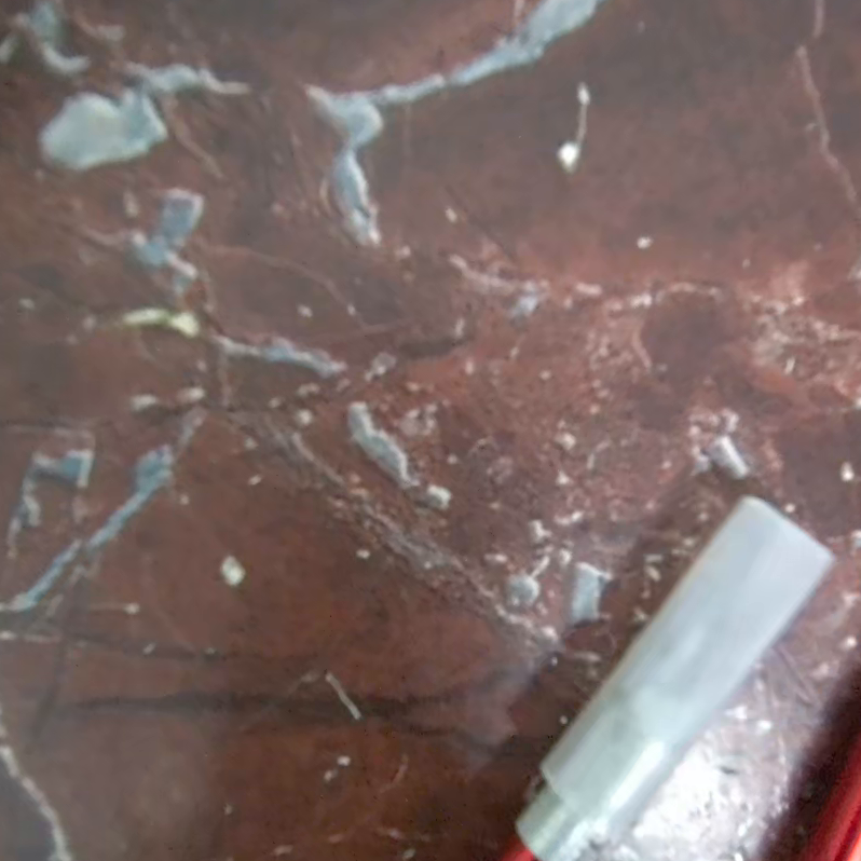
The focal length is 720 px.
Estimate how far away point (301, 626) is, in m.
0.09
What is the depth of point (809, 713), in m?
0.10
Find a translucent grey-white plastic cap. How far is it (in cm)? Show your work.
Location: (749, 583)
Opposite edges: (540, 860), (793, 523)
Size in the image = √((793 − 540)² + (860 − 523)²) = 421 px
Real size ≈ 5.2 cm
Distance = focal length × real size / size in the image = 720 × 5.2 / 421 = 8.9 cm
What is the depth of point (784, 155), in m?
0.09
